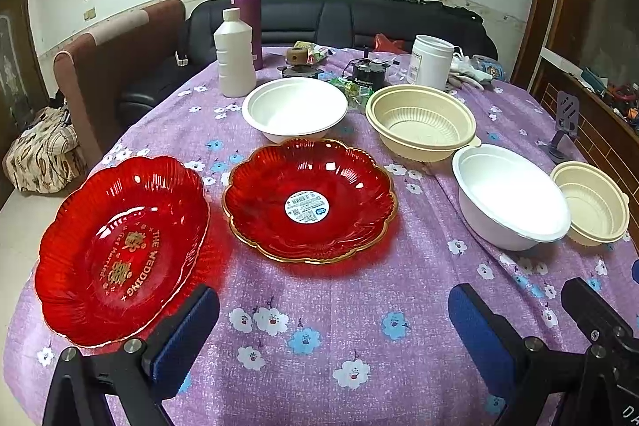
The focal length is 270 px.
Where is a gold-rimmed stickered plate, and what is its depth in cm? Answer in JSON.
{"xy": [308, 199], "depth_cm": 27.9}
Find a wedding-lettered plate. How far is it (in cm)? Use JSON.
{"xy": [120, 243], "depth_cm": 21.6}
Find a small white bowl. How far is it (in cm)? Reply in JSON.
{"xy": [294, 108], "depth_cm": 36.6}
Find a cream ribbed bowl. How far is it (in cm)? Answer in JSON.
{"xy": [421, 127], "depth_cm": 37.3}
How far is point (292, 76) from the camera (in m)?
0.378
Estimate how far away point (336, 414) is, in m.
0.147
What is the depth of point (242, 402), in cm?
14.3
